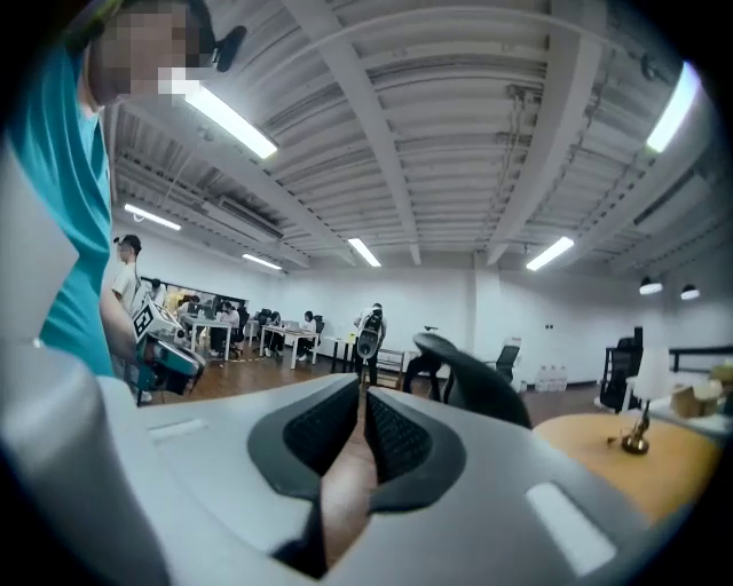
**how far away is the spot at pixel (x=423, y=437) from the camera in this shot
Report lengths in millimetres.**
55 mm

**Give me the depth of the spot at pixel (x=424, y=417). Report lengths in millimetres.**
63 mm

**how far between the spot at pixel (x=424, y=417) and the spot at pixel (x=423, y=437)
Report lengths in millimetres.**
9 mm

